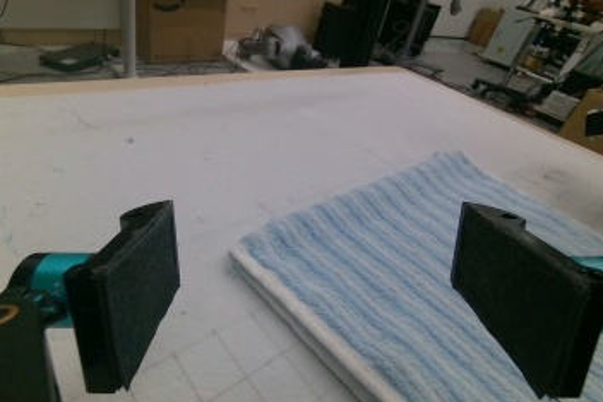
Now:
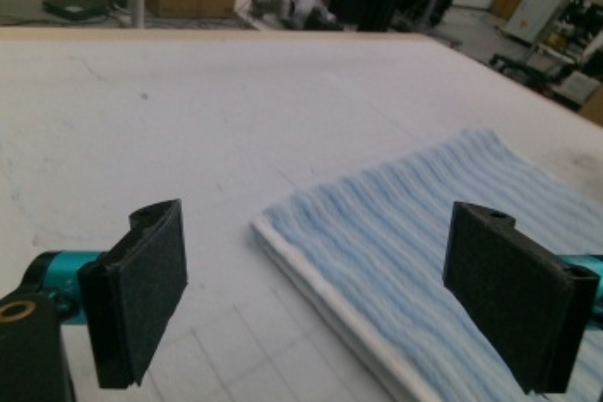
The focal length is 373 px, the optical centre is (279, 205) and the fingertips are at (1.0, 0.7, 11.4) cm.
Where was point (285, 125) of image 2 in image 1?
[263, 159]
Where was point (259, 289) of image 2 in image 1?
[237, 313]
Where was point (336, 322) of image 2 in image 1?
[309, 338]
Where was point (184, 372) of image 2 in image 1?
[165, 392]
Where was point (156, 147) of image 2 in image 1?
[141, 187]
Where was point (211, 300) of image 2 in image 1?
[192, 325]
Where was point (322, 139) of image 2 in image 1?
[298, 170]
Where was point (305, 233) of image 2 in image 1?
[280, 258]
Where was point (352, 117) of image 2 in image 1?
[327, 147]
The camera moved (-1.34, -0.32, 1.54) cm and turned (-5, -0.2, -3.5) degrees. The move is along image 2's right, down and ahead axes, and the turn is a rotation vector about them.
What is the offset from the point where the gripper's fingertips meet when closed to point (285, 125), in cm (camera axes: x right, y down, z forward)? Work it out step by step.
Same point in image 1: (263, 159)
Lens distortion: small
With the camera's turn undone = (263, 159) rotated by (5, 0.2, 3.5) degrees = (268, 125)
Disparity in x = 268 - 285 = -17 px
Pixels from centre = 268 - 279 = -11 px
Depth = (focal length * move right - pixels from centre * move ahead) / disparity = (373 * (-1.34) - (-11) * 1.54) / (-17) = (-499.82 - (-16.94)) / (-17) = -482.88 / (-17) = 28.4 cm
Right of the camera = (x - centre x) * depth / focal length = (285 - 279) * 28.4 / 373 = 0.5 cm
Down from the camera = (y - centre y) * depth / focal length = (125 - 205) * 28.4 / 373 = -6.1 cm
Offset = (right, down, depth) - fingertips = (0.5, -6.1, 28.4) - (1.0, 0.7, 11.4) = (-0.5, -6.8, 17.0) cm
Between the fingers? no
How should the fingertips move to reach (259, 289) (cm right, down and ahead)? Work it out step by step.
Same point in image 1: (237, 313)
Lens distortion: small
With the camera's turn undone = (237, 313) rotated by (5, 0.2, 3.5) degrees = (234, 276)
Disparity in x = 234 - 259 = -25 px
Pixels from centre = 234 - 279 = -45 px
Depth = (focal length * move right - pixels from centre * move ahead) / disparity = (373 * (-1.34) - (-45) * 1.54) / (-25) = (-499.82 - (-69.3)) / (-25) = -430.52 / (-25) = 17.2 cm
Right of the camera = (x - centre x) * depth / focal length = (259 - 279) * 17.2 / 373 = -0.9 cm
Down from the camera = (y - centre y) * depth / focal length = (289 - 205) * 17.2 / 373 = 3.9 cm
Offset = (right, down, depth) - fingertips = (-0.9, 3.9, 17.2) - (1.0, 0.7, 11.4) = (-1.9, 3.2, 5.8) cm
Between the fingers? no
